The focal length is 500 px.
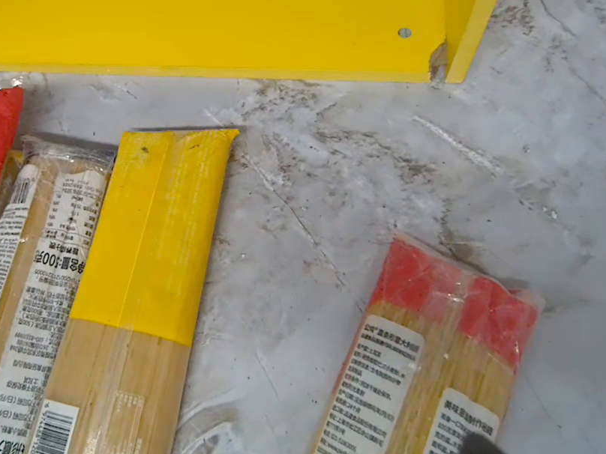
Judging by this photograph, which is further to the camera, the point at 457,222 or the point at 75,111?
the point at 75,111

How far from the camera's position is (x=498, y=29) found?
16.46 inches

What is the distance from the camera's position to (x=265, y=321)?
339mm

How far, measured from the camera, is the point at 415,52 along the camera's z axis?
39.8 cm

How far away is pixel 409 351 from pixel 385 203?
0.10m

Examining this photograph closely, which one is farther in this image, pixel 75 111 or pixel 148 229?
pixel 75 111

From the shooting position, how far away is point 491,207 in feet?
1.20

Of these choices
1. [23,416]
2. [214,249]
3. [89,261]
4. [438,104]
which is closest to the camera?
[23,416]

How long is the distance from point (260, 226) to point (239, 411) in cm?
11.4

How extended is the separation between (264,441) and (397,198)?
0.17m

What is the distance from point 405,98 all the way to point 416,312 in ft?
0.53

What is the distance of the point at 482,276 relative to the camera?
31.8 cm

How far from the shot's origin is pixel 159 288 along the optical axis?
0.32 meters

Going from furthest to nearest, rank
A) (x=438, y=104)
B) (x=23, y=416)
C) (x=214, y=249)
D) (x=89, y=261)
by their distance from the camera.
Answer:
(x=438, y=104)
(x=214, y=249)
(x=89, y=261)
(x=23, y=416)

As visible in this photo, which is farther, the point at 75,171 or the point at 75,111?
the point at 75,111

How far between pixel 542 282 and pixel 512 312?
4.9 cm

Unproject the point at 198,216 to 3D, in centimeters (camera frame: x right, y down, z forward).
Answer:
(-7.2, -0.7, 33.7)

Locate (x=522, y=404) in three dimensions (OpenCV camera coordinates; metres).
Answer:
(0.118, 0.091, 0.322)

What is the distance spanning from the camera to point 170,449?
0.30 m

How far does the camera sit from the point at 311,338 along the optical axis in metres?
0.33

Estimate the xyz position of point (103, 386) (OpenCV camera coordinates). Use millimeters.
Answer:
(-121, 90, 296)

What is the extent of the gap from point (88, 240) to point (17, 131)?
0.11 meters

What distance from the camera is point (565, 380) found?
0.33 metres
